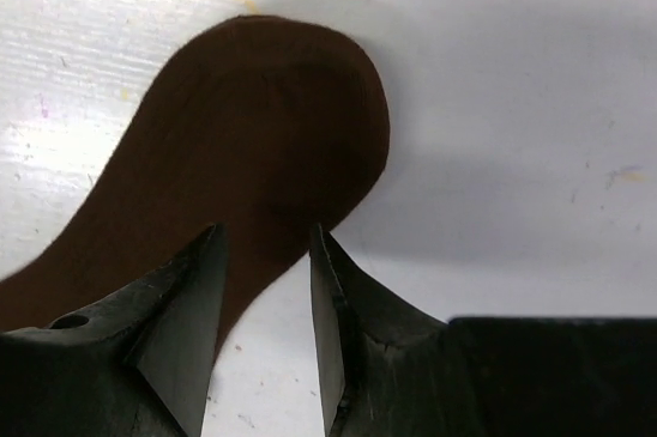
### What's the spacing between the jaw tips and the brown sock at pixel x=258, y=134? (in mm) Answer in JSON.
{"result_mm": 38}

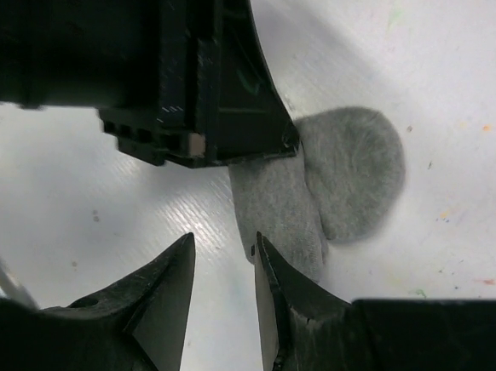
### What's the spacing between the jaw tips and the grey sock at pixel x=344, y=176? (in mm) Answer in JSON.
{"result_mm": 101}

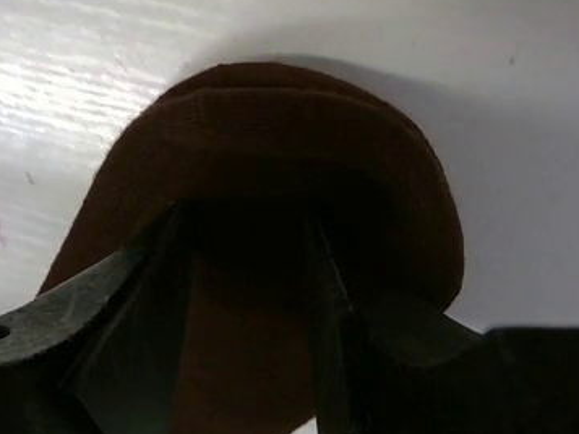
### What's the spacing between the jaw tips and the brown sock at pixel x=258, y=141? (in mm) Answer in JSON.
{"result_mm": 23}

